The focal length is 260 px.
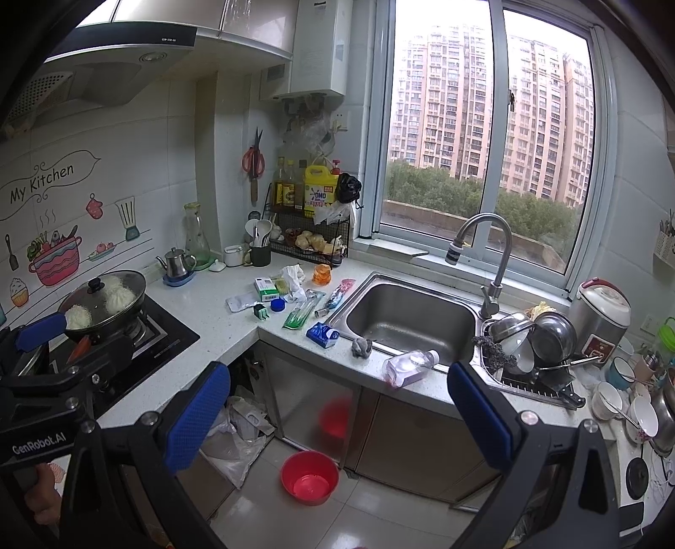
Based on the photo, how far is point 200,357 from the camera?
53.3 cm

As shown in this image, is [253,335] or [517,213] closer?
[253,335]

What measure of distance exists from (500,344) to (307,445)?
834 millimetres

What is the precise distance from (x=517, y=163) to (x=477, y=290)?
519 mm

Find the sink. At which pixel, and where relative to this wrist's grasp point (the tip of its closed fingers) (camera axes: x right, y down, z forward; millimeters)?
[405,321], offset (247, 93, 812)

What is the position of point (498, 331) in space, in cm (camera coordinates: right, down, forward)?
(45.6, 12.6, 62.9)

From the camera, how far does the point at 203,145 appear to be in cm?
76.1

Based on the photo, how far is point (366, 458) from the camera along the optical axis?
775 mm

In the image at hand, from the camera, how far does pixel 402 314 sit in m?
0.933

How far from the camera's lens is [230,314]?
27.07 inches

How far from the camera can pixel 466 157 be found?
791 mm

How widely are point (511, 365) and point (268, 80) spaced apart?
4.062ft

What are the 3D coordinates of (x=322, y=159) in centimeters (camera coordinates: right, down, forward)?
(-6.1, -48.2, 89.2)

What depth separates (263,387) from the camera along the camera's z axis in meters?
0.821

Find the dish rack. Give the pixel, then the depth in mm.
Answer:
(536, 350), 594 mm

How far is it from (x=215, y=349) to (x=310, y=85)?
86.6cm

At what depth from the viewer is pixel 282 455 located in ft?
3.156

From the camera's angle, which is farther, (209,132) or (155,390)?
(209,132)
